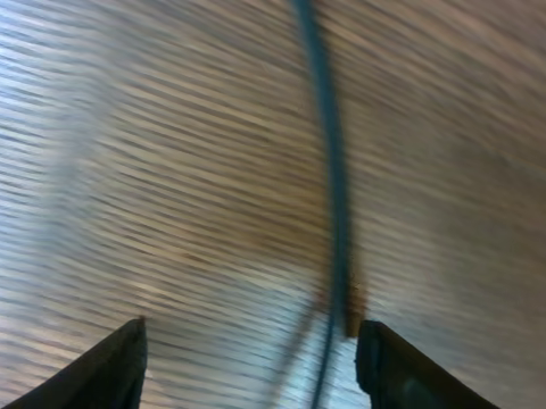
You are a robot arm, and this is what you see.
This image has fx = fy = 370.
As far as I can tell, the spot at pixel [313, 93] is 8.5 cm from the camera.
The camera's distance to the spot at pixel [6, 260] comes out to 8.7 cm.
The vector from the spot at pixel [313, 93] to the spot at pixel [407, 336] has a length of 7.3 cm.
